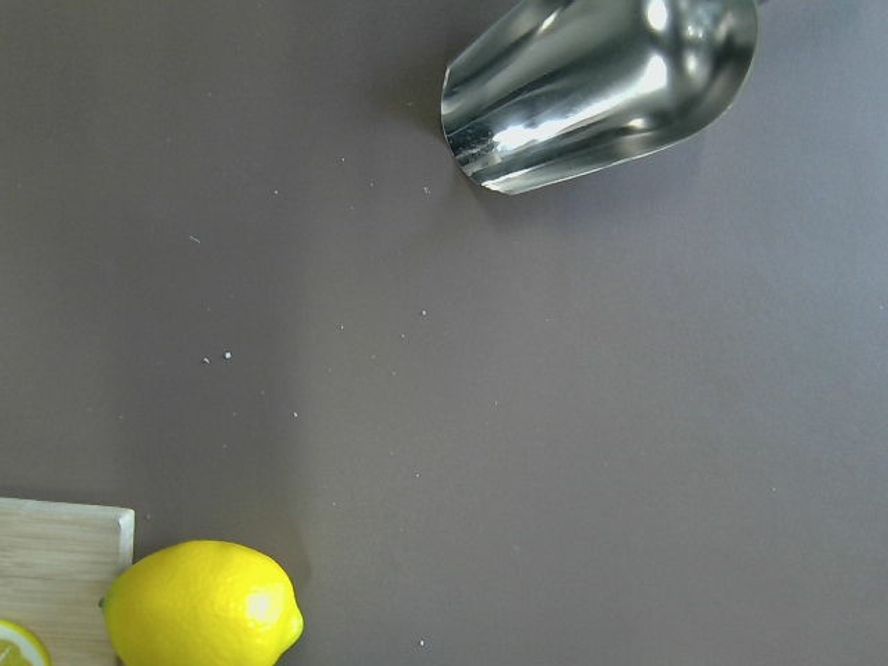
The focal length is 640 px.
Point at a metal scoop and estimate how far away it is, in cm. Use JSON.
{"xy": [595, 89], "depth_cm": 31.1}
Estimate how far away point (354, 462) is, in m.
0.343
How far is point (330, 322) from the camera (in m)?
0.335
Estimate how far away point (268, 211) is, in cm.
32.7
